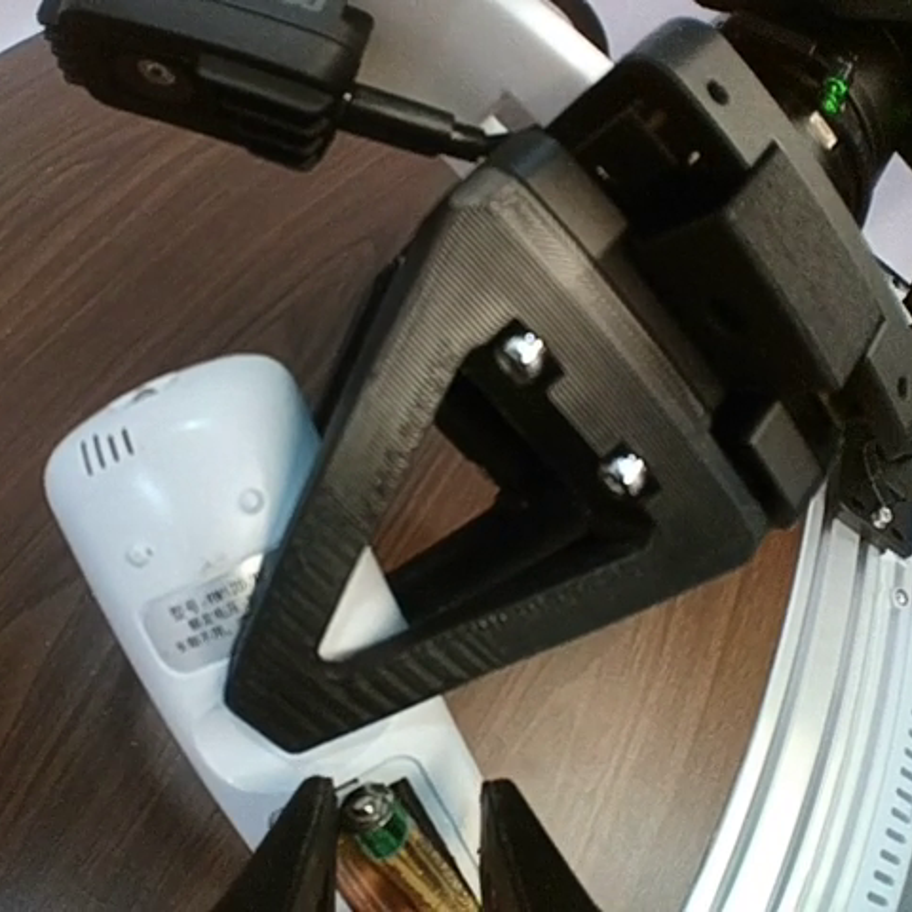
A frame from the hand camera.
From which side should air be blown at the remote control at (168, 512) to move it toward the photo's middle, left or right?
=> left
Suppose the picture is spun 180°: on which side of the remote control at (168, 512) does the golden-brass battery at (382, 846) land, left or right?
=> left
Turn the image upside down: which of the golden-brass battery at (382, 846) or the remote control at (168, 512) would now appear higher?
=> the golden-brass battery
